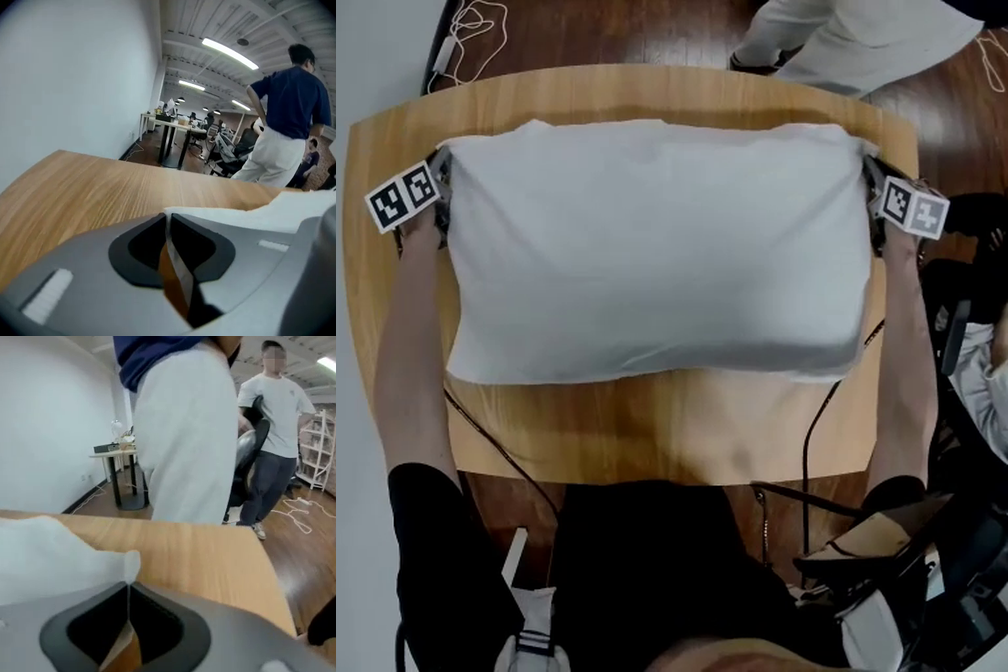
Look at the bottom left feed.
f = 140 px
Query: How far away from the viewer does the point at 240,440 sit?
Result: around 809 millimetres
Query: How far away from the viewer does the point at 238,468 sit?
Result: around 929 millimetres
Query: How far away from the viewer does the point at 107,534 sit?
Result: around 192 millimetres
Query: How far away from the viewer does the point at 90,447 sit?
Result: around 2103 millimetres
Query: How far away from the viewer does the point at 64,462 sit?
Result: around 1495 millimetres
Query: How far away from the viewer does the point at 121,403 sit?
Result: around 3097 millimetres
